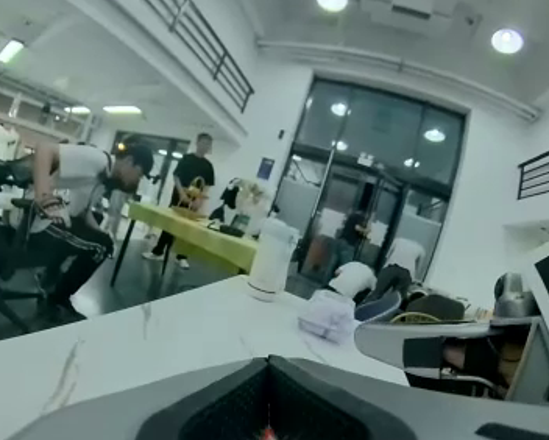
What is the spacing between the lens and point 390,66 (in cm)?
422.1

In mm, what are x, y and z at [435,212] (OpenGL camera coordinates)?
(3329, 192, -4411)

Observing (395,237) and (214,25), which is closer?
(214,25)

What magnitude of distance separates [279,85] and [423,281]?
5.21 meters

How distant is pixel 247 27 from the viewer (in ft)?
14.18

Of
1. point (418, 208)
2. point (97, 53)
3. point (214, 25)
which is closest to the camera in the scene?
point (97, 53)

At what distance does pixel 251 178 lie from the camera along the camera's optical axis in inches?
199.36

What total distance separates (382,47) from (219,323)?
592.7 centimetres

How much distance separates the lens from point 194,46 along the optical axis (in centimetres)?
326.3

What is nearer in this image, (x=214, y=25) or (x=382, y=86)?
(x=214, y=25)

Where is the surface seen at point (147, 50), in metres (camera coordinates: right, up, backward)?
(-1.503, 2.104, -2.350)

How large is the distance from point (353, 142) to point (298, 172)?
4.397ft

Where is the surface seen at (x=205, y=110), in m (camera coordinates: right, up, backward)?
(-1.152, 1.886, -3.755)

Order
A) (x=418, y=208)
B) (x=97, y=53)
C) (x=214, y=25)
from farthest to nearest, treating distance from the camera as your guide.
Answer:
(x=418, y=208) → (x=214, y=25) → (x=97, y=53)

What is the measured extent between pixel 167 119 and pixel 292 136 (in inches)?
110.73

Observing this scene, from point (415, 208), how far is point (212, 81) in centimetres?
449.4

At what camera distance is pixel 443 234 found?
4.09m

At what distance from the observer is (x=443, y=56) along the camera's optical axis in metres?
3.82

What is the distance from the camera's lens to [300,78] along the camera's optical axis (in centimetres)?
501.6

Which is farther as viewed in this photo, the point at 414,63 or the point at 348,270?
the point at 414,63

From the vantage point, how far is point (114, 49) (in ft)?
7.32

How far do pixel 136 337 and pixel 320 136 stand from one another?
535.9 centimetres

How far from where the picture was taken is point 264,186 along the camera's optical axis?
4987mm
